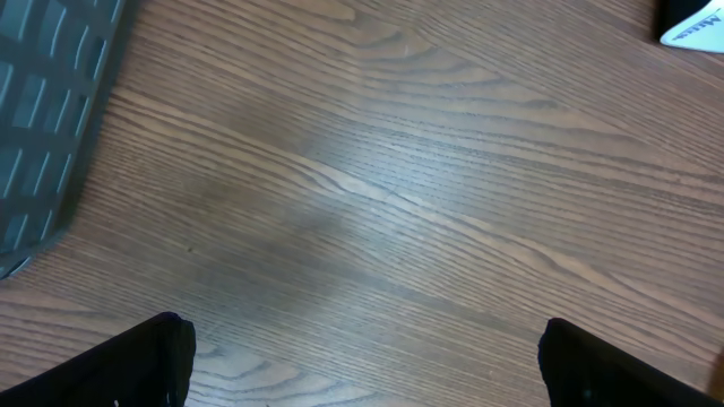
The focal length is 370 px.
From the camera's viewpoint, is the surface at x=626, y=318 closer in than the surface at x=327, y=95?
no
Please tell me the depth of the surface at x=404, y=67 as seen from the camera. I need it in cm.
The surface at x=404, y=67 has a depth from the camera of 29.4 centimeters.
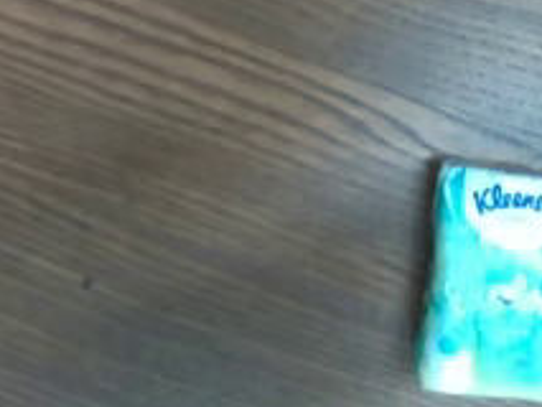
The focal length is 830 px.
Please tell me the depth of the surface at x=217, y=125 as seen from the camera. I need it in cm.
The surface at x=217, y=125 has a depth from the camera of 29.4 centimeters.
